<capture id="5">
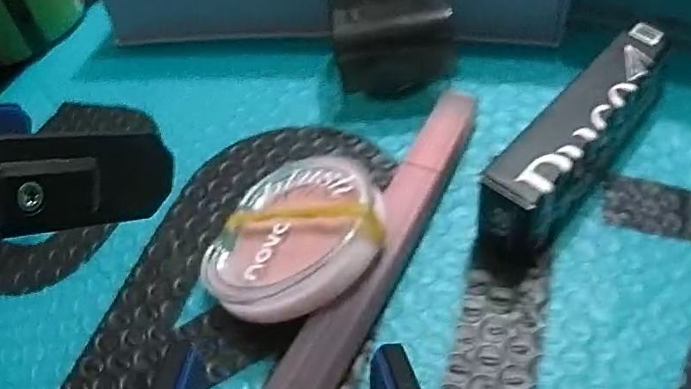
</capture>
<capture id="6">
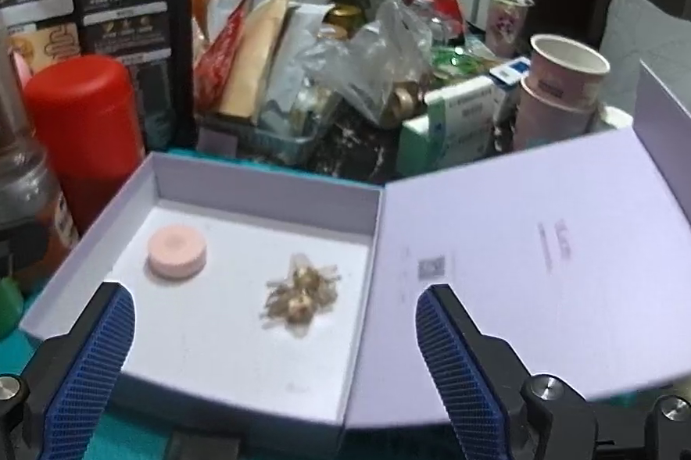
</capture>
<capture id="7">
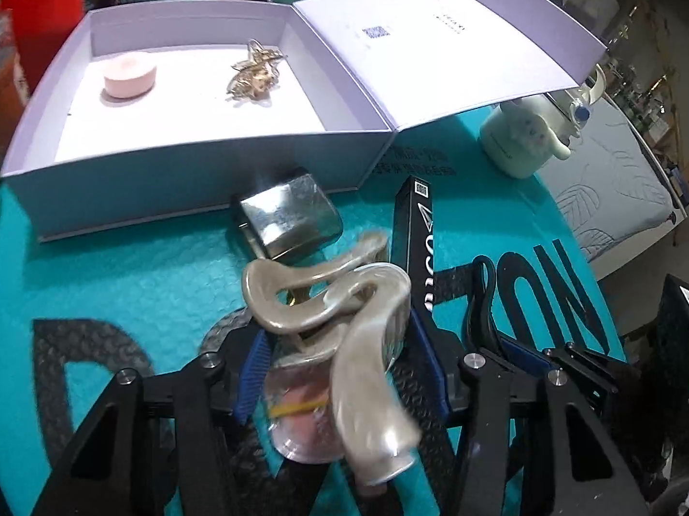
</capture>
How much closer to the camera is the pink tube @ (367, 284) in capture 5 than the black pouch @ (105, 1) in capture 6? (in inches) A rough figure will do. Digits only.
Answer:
12
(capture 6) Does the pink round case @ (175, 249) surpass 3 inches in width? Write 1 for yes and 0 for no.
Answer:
0
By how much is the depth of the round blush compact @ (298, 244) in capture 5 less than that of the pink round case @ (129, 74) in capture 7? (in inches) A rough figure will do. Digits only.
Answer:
1
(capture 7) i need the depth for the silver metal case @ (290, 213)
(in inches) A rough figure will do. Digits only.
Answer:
6
